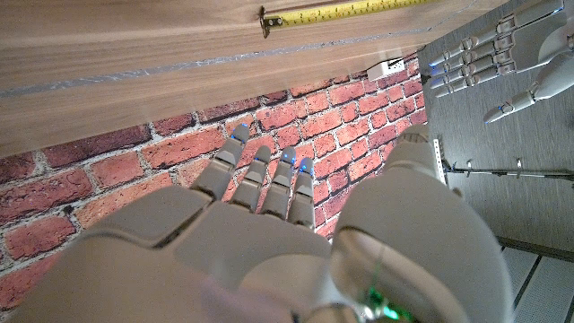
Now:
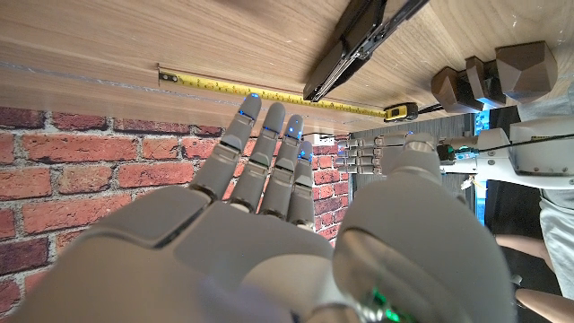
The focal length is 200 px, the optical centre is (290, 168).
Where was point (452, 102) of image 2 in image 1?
out of view
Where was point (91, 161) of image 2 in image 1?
[194, 156]
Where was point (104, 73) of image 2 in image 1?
[205, 48]
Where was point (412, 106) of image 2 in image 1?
out of view
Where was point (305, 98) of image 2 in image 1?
out of view
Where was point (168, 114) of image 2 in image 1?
[243, 88]
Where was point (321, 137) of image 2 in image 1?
[389, 64]
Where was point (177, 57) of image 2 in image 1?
out of view
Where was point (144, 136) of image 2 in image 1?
[225, 121]
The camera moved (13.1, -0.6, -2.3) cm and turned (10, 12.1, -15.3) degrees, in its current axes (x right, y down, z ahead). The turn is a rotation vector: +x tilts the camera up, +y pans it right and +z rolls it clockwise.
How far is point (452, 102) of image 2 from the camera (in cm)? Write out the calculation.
Same point in image 1: out of view, so can't triangulate
Depth by eye ≈ 31.7 cm
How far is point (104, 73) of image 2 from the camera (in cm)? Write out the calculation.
Same point in image 1: (205, 48)
Lens distortion: small, but non-square pixels can throw off triangulation
Depth by eye ≈ 27.5 cm
